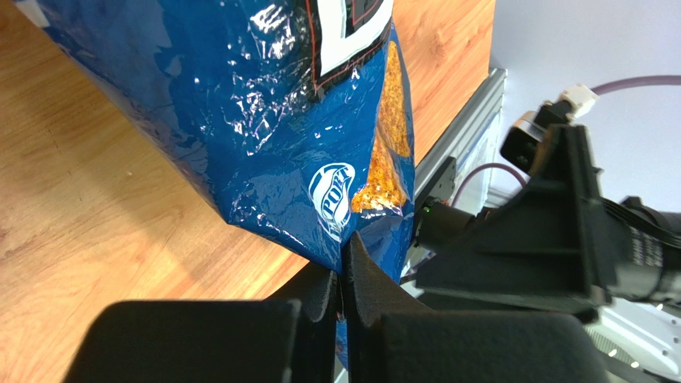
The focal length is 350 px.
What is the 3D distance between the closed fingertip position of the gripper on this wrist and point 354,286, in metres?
0.061

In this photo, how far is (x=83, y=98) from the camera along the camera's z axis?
0.127 metres

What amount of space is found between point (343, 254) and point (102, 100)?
11.1cm

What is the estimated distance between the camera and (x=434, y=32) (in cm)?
33.3

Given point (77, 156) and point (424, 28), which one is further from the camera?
point (424, 28)

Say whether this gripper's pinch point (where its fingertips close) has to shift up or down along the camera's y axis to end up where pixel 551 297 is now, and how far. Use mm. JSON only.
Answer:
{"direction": "down", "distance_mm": 29}

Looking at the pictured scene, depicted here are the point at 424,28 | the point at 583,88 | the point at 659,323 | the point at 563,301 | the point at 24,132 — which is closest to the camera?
the point at 24,132

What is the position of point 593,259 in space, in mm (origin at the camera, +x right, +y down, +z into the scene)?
(115, 30, 159)

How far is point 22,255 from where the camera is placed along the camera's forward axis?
0.129 m

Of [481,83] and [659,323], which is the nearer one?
[659,323]

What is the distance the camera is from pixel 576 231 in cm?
16.8

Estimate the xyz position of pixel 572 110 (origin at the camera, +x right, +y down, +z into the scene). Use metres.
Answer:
(0.162, -0.060, 0.244)

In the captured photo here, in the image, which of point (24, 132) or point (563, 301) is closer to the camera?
point (24, 132)

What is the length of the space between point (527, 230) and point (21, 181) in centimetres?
21.9

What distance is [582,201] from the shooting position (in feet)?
0.561

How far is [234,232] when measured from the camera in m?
0.212

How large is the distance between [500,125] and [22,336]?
69.6 cm

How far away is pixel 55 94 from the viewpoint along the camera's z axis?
0.121 meters

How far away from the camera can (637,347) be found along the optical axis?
0.374m

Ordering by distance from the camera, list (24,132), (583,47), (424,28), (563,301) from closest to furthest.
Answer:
(24,132)
(563,301)
(424,28)
(583,47)

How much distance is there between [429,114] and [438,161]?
83 millimetres

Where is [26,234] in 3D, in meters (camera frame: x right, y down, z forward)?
(-0.119, 0.015, 0.128)

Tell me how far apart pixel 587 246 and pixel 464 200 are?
1.523 ft

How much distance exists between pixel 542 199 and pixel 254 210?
0.526ft

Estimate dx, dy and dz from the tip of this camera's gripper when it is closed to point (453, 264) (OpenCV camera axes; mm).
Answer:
(57, 17, 30)

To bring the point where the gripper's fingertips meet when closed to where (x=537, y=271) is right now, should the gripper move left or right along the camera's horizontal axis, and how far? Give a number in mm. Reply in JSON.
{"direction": "right", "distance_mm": 96}

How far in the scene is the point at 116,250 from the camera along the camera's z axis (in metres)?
0.156
